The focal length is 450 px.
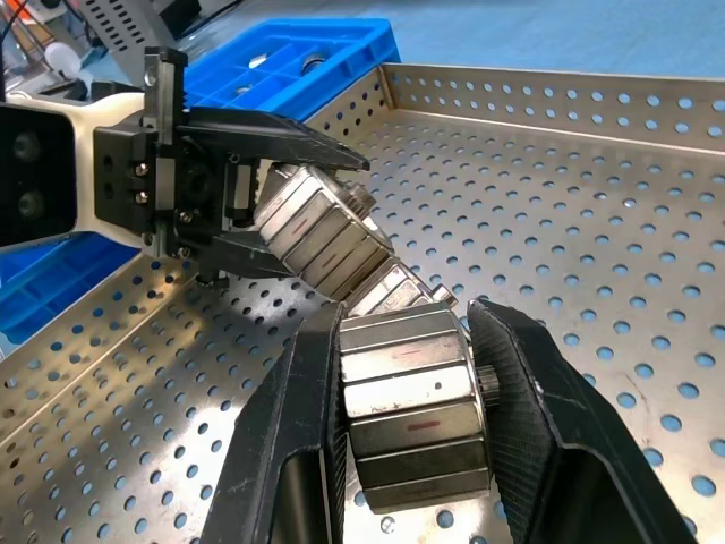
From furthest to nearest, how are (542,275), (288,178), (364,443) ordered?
(542,275) > (288,178) > (364,443)

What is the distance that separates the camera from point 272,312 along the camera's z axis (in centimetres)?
25.3

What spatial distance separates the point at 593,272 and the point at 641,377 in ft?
0.177

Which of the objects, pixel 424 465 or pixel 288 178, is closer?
pixel 424 465

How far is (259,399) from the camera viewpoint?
0.068 meters

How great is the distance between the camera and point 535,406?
65 mm

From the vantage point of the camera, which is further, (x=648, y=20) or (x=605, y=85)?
(x=648, y=20)

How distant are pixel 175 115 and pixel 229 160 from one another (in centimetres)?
2.5

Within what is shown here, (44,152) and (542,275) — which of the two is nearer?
(44,152)

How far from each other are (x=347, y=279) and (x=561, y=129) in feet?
0.663

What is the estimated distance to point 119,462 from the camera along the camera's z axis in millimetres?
218

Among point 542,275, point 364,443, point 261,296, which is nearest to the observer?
point 364,443

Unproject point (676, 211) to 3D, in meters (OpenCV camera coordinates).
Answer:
(0.149, -0.029, 0.209)

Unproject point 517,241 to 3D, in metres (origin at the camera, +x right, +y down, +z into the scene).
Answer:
(0.080, -0.016, 0.227)

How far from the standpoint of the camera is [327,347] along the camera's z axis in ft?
0.254

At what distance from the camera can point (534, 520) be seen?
67 mm

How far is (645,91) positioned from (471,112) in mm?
105

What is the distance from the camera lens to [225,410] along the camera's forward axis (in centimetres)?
22.0

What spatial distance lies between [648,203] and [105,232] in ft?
0.828

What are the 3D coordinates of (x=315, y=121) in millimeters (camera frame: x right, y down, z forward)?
(-33, -114, 338)

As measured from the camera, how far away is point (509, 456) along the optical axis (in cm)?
7.4

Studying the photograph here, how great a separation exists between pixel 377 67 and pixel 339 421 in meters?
0.345

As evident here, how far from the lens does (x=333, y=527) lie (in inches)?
2.52
